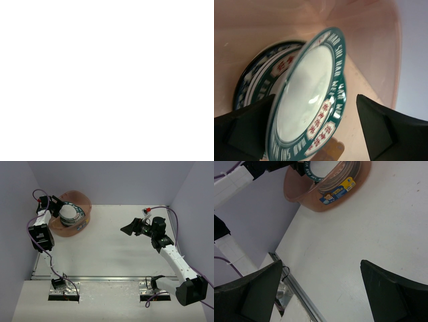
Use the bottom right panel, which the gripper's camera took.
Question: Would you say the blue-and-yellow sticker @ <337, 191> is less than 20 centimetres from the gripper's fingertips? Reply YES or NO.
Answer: NO.

